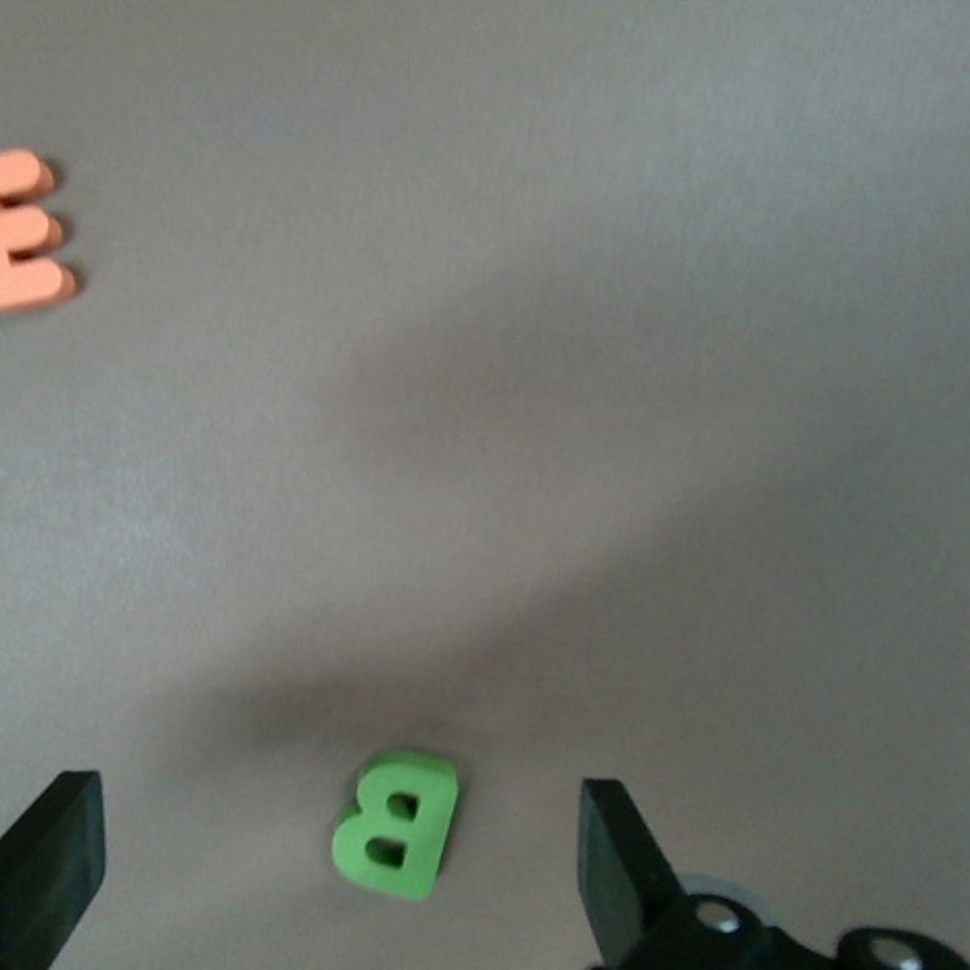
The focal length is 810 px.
Question: How much is the width of the green letter?
Answer: 2.3 cm.

Question: What's the distance from my viewpoint to the green letter?
Answer: 19.0 cm.

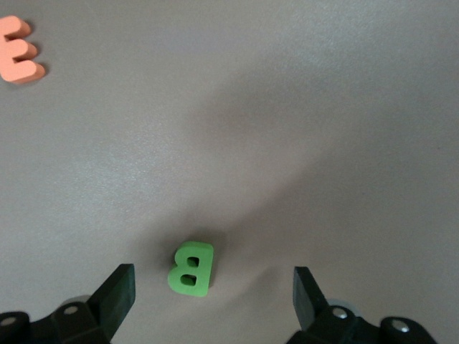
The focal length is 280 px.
Question: What's the distance from my viewpoint to the green letter?
Answer: 17.0 cm.

